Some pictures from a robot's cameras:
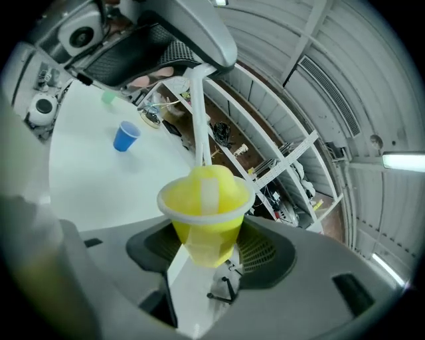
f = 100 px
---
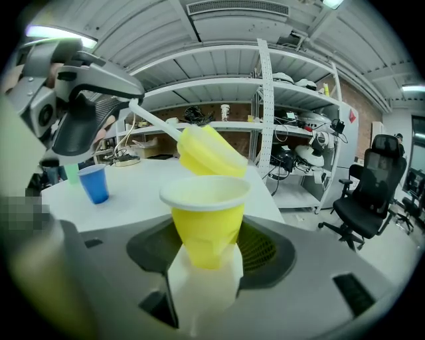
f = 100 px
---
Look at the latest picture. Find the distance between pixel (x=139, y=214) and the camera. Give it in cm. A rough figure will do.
about 15 centimetres
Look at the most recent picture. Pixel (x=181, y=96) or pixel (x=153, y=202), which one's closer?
pixel (x=153, y=202)
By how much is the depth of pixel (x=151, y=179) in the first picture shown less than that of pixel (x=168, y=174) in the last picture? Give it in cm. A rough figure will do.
5 centimetres
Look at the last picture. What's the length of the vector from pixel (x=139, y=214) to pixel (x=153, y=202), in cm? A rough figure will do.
about 4 centimetres
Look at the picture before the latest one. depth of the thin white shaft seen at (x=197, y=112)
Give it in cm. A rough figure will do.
about 7 centimetres
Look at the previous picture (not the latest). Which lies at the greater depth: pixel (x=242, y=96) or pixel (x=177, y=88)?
pixel (x=242, y=96)
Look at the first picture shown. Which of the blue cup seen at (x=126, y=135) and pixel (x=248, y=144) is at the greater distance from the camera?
pixel (x=248, y=144)
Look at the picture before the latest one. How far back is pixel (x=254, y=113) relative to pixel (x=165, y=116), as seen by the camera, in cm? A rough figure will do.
about 23 centimetres
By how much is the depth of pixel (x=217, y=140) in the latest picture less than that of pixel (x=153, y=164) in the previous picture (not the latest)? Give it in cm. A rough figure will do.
25 centimetres
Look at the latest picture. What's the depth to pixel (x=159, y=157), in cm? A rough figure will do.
about 132 centimetres
